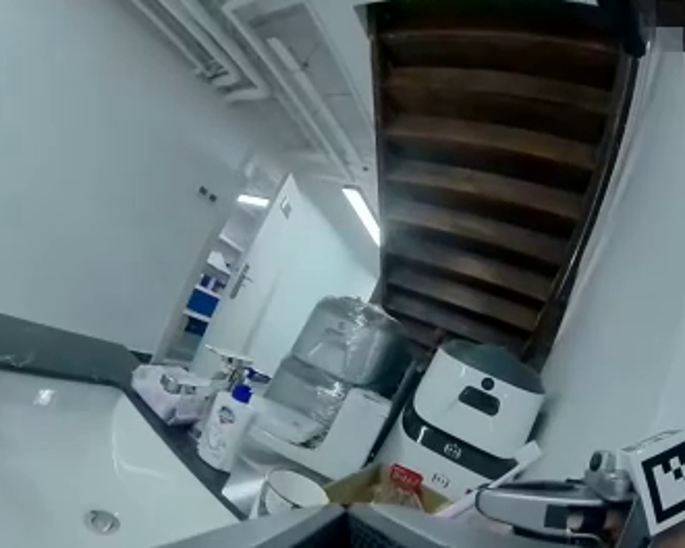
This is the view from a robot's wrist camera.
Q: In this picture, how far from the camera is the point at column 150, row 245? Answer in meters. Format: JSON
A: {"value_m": 2.29}
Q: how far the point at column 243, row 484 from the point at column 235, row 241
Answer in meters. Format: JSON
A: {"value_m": 3.05}
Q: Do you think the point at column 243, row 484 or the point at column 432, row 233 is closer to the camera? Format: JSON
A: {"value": "point at column 243, row 484"}
